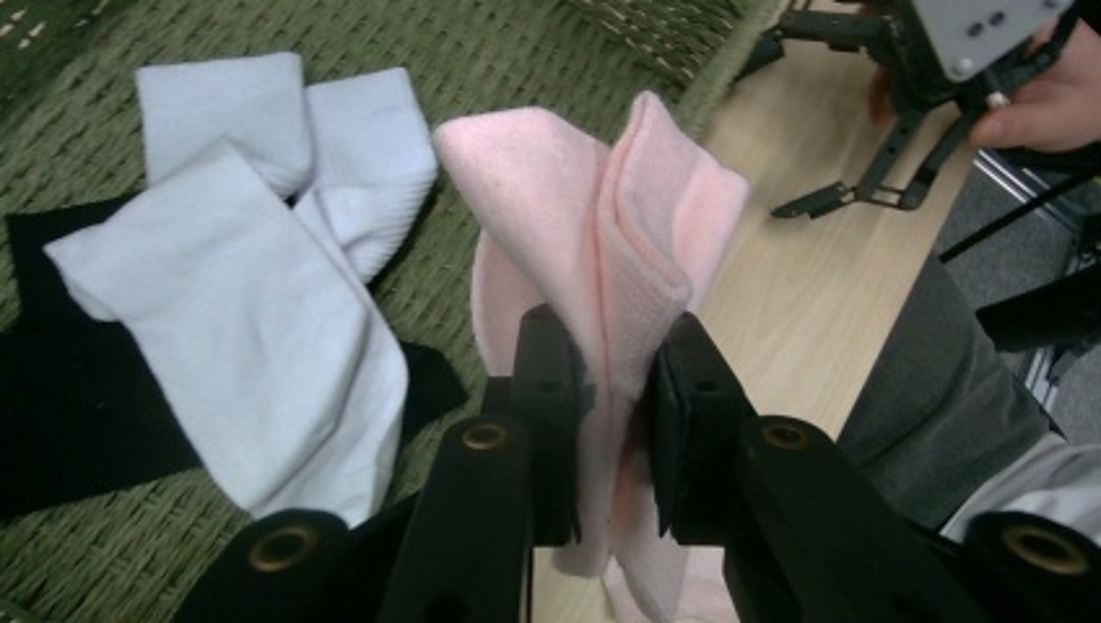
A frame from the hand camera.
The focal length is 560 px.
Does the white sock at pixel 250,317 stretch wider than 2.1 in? Yes.
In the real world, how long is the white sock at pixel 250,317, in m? 0.156 m or so.
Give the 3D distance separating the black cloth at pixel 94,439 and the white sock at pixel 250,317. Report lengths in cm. Close to 7.9 cm.
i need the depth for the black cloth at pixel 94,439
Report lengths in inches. Roughly 8.8 in from the viewpoint.
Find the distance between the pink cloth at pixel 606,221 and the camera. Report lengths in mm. Roughly 95 mm.
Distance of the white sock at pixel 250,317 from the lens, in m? It's 0.226 m away.
